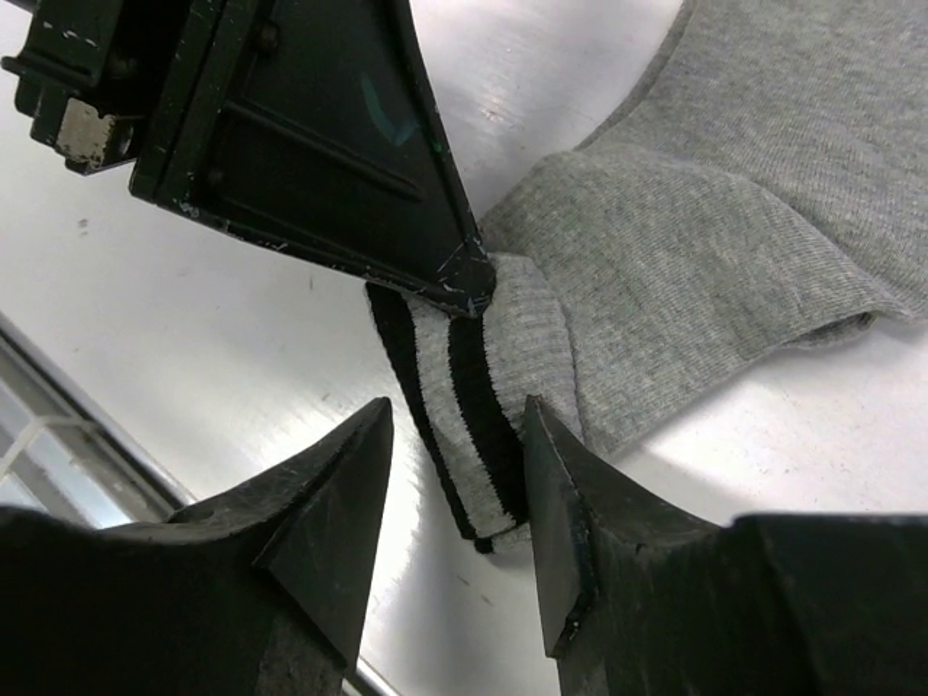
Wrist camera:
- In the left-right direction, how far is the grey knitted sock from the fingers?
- Close to 7.5 cm to the right.
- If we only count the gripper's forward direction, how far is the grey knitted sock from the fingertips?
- Estimated 4.1 cm.
